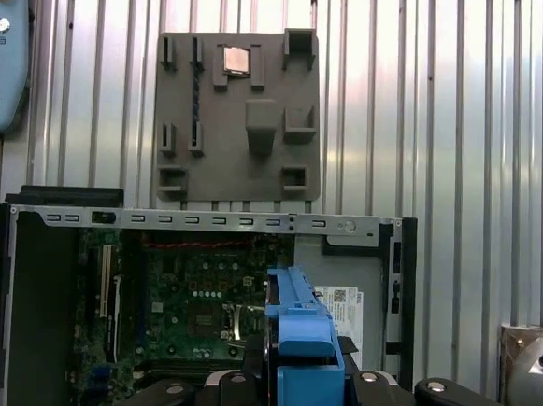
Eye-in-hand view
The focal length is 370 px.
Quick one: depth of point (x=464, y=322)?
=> 479 millimeters.
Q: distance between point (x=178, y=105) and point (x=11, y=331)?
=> 305 millimeters.
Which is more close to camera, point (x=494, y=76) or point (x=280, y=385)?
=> Point (x=280, y=385).
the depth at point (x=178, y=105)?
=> 476 millimeters.
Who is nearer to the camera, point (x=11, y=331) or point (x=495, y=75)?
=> Point (x=11, y=331).
